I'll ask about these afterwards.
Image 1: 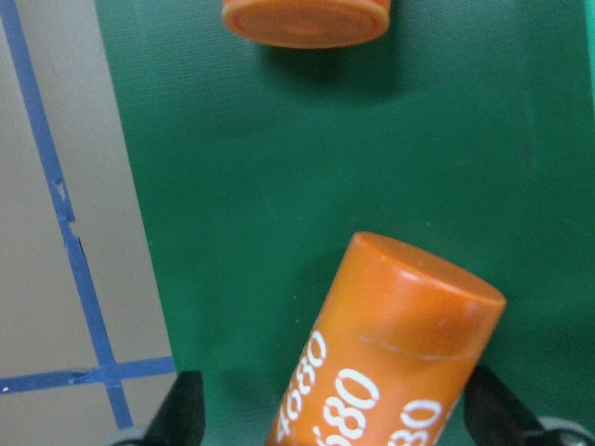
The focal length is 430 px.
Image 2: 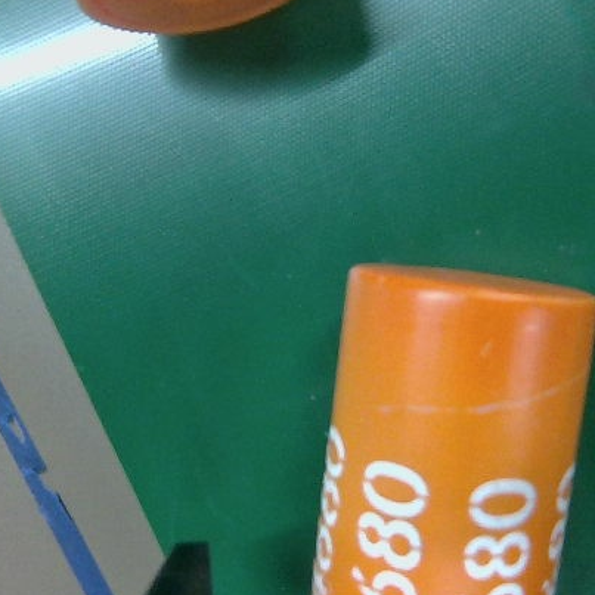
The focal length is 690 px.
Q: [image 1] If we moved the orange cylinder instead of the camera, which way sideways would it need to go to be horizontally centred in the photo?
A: left
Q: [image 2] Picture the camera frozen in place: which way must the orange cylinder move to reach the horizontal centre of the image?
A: left
